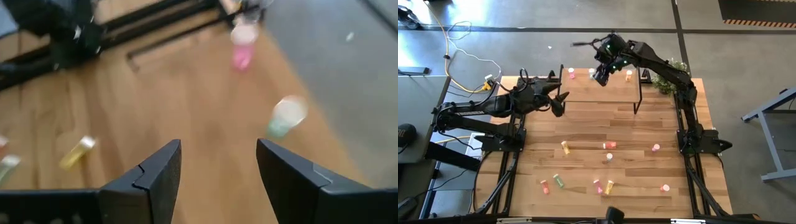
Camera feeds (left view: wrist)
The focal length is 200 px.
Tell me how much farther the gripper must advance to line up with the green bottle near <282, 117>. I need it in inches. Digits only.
3.0
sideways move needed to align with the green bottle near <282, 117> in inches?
right by 2.5
